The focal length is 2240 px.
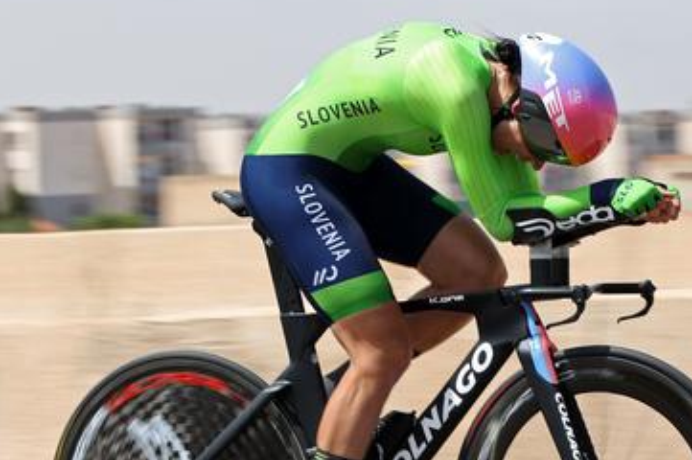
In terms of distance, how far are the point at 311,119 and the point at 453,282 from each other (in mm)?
612

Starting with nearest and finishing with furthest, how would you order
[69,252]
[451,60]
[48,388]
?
[451,60] < [48,388] < [69,252]

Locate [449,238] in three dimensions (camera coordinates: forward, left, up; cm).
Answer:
(616, -29, -2)

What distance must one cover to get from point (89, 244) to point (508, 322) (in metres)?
40.0

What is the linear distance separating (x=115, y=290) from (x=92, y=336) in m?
33.3

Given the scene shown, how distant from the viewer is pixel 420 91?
5.74m

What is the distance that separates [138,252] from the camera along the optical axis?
43.3m

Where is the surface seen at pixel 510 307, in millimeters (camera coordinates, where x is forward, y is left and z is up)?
(6006, -444, -209)

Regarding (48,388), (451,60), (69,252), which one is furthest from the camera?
(69,252)

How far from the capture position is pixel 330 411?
6.04 m

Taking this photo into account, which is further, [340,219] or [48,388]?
[48,388]

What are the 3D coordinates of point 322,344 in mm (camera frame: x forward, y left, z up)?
(6881, 71, -351)

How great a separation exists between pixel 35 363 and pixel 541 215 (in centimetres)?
252

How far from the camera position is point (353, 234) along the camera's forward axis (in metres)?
6.00

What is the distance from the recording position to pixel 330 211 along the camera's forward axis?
19.7 feet

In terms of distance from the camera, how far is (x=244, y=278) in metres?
37.4

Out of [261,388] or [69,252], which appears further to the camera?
[69,252]

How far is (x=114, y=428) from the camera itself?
6466 millimetres

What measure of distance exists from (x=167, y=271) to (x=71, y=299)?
1.89 meters

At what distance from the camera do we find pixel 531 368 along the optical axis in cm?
592

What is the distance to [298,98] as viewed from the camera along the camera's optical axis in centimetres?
607

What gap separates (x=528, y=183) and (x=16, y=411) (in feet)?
8.09
